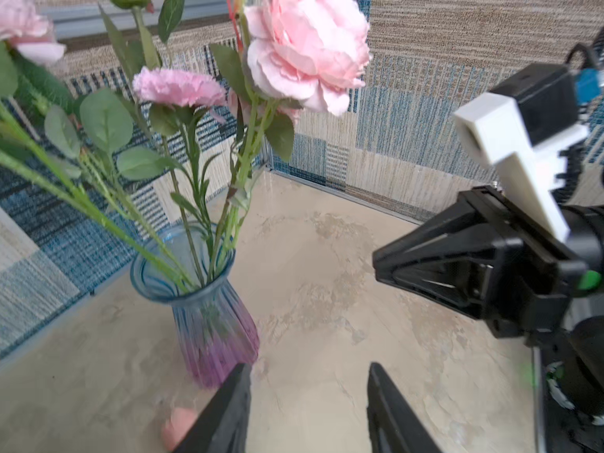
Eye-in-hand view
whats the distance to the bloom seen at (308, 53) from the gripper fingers Approximately 142 millimeters.
